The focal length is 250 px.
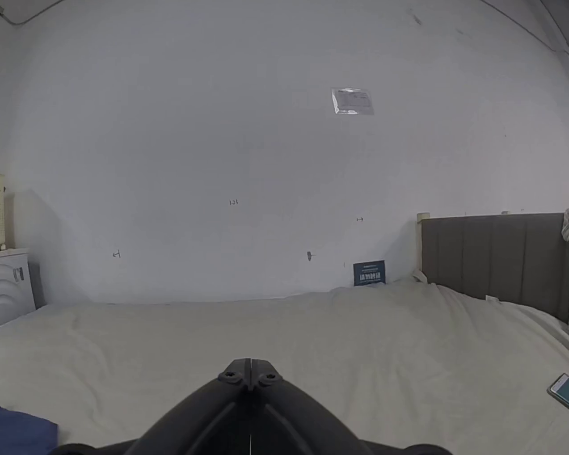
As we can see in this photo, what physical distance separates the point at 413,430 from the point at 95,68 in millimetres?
2071

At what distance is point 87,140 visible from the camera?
1091mm

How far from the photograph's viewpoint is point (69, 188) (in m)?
1.073

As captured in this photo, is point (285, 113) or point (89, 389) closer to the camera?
point (89, 389)

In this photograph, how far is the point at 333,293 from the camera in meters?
1.093

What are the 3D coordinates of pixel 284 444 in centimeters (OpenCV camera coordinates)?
(0.2, 6.6, 5.9)

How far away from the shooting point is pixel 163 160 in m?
1.141

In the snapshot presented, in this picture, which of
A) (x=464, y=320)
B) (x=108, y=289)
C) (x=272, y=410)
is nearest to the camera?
(x=272, y=410)

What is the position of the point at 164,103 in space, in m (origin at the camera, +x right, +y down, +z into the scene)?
(-0.606, -0.670, 1.146)

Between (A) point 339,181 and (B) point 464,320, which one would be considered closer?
(B) point 464,320

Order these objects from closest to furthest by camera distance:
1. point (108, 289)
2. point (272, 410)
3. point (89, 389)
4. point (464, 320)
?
point (272, 410), point (89, 389), point (464, 320), point (108, 289)

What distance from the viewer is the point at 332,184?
1.225 m

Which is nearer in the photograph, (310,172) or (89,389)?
(89,389)

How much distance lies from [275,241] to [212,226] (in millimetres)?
305

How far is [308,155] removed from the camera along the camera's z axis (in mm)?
1216

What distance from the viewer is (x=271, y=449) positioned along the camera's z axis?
64 millimetres

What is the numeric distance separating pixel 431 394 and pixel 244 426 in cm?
44.9

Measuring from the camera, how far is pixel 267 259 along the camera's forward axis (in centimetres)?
118.2

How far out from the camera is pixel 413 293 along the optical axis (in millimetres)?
936

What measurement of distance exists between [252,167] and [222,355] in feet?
2.860

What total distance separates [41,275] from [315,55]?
6.805 feet

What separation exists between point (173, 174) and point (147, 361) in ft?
2.956

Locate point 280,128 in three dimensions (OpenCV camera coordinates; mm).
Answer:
(-8, -489, 1205)
